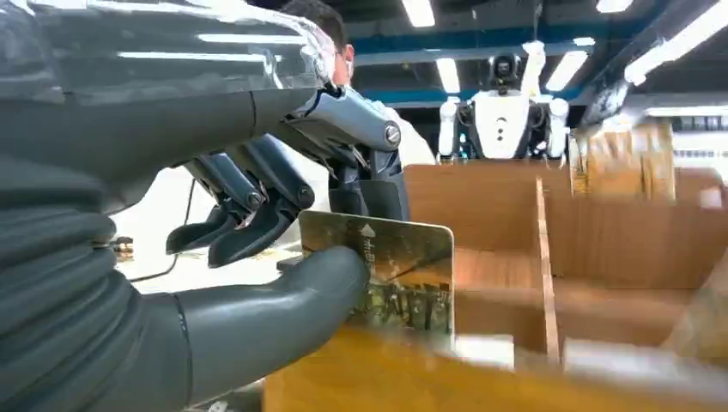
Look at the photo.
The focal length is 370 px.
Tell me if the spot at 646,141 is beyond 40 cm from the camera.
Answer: No
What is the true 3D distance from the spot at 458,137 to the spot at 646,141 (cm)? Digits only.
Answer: 192.1
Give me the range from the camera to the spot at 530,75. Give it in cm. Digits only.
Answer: 192.6
